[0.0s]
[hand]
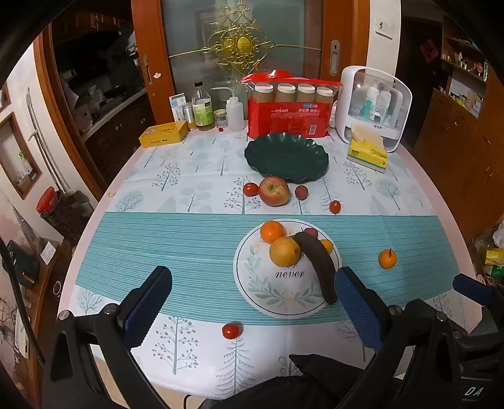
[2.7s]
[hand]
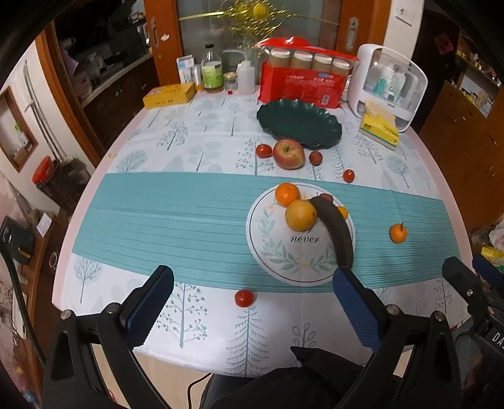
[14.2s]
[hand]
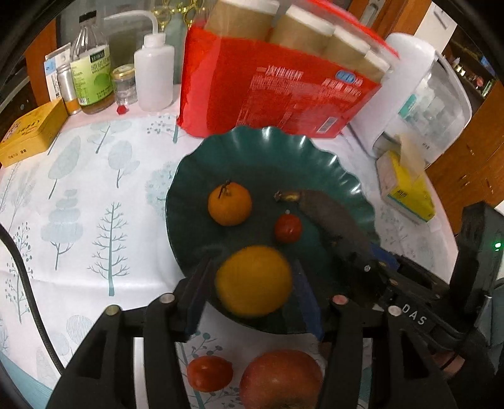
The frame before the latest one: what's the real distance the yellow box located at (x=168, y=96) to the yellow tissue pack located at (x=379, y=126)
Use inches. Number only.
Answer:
27.9
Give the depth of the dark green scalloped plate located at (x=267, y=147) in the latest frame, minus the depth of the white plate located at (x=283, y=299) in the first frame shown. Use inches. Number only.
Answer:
-2.3
